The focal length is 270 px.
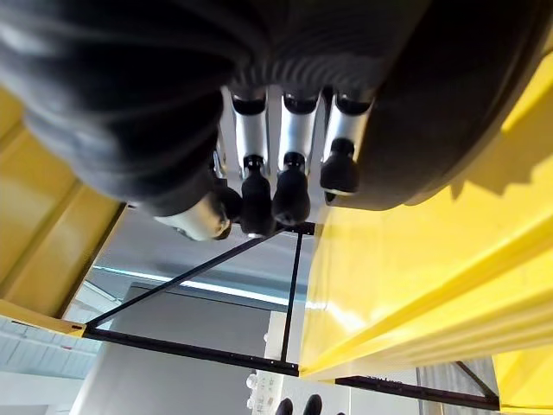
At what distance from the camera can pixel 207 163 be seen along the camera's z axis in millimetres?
75

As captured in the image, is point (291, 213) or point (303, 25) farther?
point (291, 213)

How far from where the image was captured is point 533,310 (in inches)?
3.08

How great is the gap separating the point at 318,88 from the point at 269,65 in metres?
0.041

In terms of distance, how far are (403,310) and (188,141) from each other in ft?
0.413

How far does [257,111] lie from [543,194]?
100mm

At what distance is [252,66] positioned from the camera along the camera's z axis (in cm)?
7.2

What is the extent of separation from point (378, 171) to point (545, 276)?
8.6 centimetres

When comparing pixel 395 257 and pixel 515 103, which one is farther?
pixel 395 257

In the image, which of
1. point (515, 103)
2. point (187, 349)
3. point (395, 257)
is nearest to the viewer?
point (515, 103)

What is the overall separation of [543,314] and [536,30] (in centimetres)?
9.1

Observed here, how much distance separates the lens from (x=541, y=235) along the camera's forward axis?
7.5 cm

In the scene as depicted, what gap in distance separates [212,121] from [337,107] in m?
0.062

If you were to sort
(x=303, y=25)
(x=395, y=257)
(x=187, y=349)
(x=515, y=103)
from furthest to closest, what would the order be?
(x=187, y=349) → (x=395, y=257) → (x=515, y=103) → (x=303, y=25)

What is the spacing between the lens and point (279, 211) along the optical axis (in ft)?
0.384

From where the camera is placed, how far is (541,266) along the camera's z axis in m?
0.073

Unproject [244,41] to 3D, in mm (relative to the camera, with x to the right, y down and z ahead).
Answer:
(-4, -38, 59)

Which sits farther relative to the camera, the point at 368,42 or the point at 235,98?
the point at 235,98

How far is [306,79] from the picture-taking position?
0.082 m

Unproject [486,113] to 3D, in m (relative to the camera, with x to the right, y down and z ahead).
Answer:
(0.088, -0.042, 0.108)

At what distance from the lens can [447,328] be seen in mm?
106

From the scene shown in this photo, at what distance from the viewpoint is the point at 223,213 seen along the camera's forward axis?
4.34 inches

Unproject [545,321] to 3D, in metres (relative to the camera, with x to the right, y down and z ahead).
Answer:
(0.088, 0.031, 0.083)
